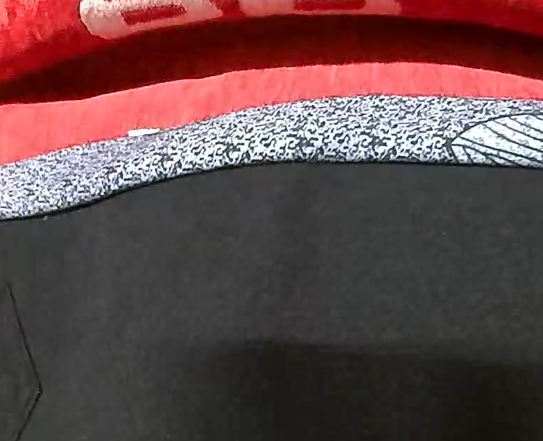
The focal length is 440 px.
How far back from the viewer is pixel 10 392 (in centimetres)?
13.5

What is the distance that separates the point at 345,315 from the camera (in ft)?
0.394

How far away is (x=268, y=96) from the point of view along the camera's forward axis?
20.3 cm

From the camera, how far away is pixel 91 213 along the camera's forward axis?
161 mm

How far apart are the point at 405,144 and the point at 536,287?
2.52 inches

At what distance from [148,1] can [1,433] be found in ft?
0.626

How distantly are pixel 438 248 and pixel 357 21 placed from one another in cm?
12.4

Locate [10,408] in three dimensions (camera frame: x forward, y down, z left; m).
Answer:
(0.132, 0.063, 0.102)

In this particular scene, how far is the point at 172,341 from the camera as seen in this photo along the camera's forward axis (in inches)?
5.04

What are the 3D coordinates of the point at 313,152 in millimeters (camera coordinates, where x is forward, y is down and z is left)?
(150, -24, -14)

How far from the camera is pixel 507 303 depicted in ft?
0.369

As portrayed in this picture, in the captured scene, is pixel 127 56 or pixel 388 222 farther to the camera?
pixel 127 56

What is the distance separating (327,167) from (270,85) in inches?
3.15

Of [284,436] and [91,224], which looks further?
[91,224]

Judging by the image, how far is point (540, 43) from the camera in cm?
17.9

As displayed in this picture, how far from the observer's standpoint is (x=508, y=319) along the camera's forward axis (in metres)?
0.110

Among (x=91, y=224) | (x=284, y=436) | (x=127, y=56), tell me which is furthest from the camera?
(x=127, y=56)

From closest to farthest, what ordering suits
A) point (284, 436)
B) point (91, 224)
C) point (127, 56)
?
point (284, 436) < point (91, 224) < point (127, 56)

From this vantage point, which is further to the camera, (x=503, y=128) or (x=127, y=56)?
(x=127, y=56)

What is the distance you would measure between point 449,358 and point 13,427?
0.154 meters

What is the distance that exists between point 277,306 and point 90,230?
0.268 ft

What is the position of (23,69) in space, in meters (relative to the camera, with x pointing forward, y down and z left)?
(0.218, -0.099, 0.146)

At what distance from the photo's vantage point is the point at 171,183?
156mm
